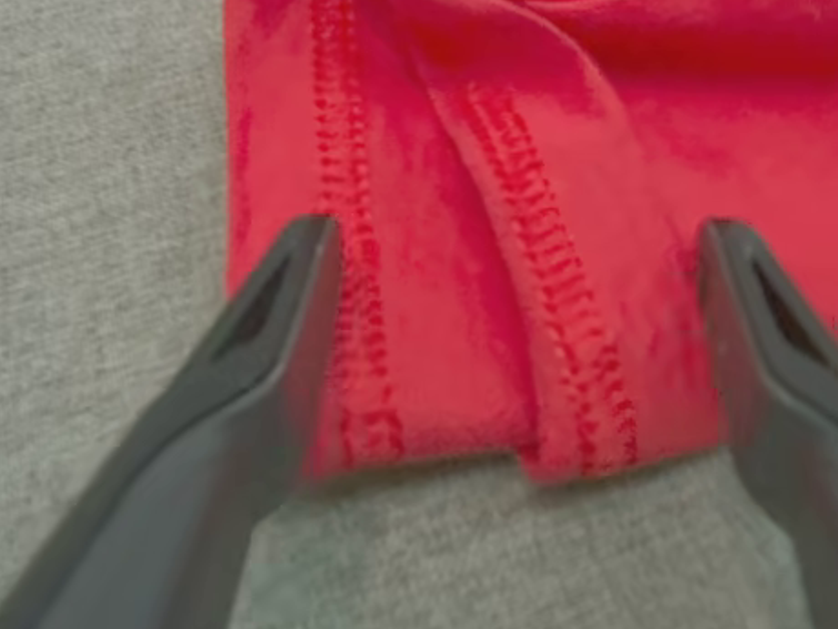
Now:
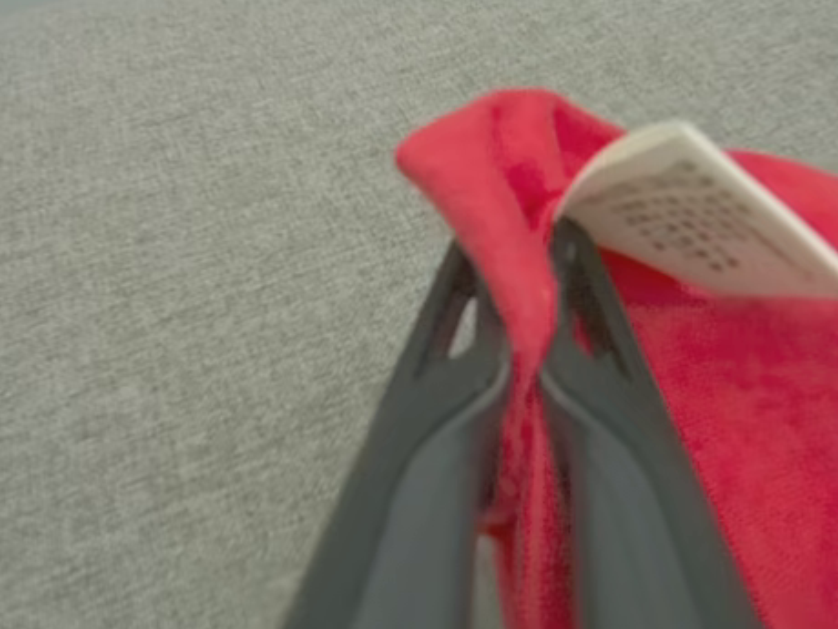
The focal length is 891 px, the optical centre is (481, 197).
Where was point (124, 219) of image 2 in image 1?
out of view
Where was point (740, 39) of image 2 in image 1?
out of view
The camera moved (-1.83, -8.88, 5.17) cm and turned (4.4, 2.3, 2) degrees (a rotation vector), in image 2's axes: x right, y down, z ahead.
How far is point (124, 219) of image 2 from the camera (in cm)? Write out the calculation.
Match in image 1: out of view, so can't triangulate
Depth by eye ≈ 16.8 cm
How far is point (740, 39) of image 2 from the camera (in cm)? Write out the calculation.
Match in image 1: out of view, so can't triangulate
Depth by eye ≈ 20.3 cm
